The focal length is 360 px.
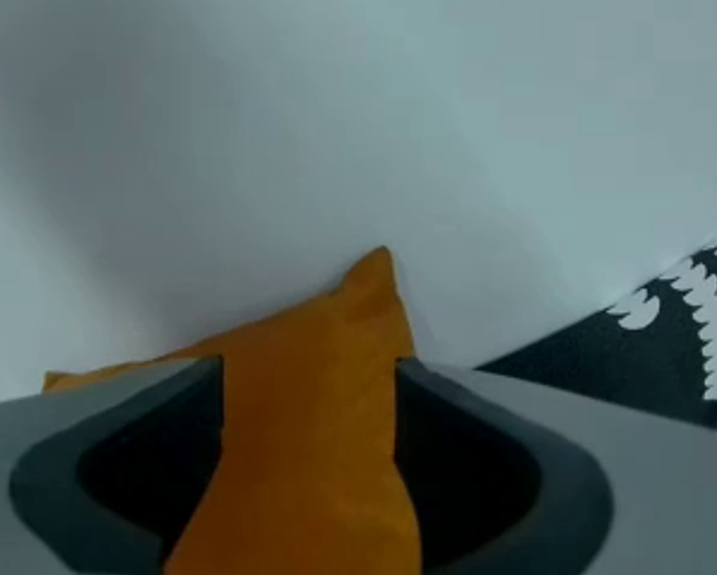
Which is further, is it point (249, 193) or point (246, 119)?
point (249, 193)

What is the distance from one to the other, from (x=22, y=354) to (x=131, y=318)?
0.603 ft

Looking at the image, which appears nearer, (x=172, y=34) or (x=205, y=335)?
(x=172, y=34)

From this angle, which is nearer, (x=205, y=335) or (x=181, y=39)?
(x=181, y=39)

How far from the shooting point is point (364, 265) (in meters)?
0.258

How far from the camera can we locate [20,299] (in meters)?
0.271

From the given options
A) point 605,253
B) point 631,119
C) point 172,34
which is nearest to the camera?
point 172,34

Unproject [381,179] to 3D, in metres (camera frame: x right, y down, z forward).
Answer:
(0.016, -0.069, 0.229)

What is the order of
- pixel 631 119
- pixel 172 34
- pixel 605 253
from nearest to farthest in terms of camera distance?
pixel 172 34
pixel 631 119
pixel 605 253

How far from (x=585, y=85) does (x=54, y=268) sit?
0.439 m

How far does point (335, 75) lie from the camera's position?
188 millimetres

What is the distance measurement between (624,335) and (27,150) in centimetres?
51.5

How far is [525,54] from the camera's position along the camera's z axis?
0.189 meters

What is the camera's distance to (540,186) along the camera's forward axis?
24.2 cm

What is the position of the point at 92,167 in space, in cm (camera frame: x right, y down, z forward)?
(-18.9, -7.7, 20.6)

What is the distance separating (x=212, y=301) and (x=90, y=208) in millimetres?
120

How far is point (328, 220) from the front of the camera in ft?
0.797

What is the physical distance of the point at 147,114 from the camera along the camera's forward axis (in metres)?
0.190

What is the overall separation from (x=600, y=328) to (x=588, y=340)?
15mm

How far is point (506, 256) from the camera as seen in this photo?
27.2 centimetres

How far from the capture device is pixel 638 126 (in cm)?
22.2

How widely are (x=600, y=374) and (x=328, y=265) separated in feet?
0.830

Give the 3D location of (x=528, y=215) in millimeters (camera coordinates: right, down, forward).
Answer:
(125, -48, 254)
